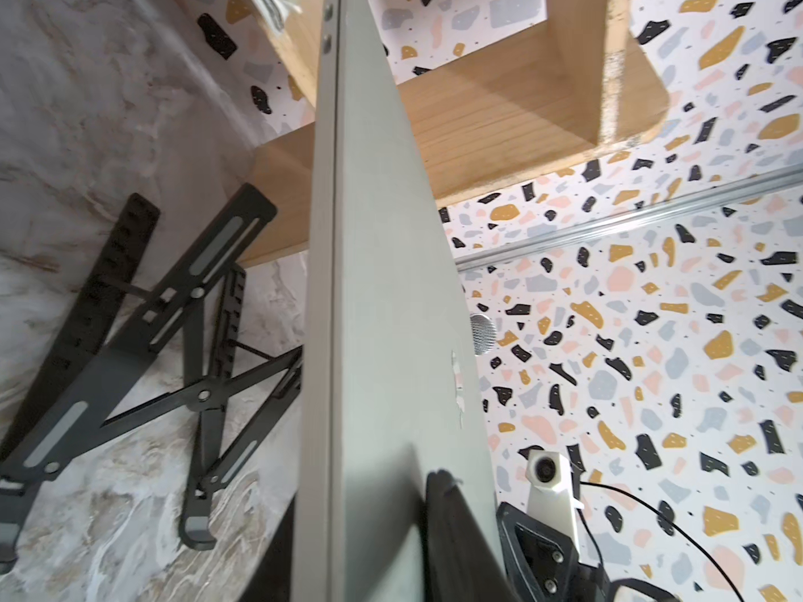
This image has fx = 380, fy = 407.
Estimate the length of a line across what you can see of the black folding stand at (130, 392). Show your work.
Real size ≈ 17.8 cm
Opposite edges: (50, 350), (250, 455)
Size in pixels = √((250 - 50)² + (455 - 350)²) = 226 px
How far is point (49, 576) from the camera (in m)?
0.247
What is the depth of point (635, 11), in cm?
53.7
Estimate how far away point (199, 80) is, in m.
0.474
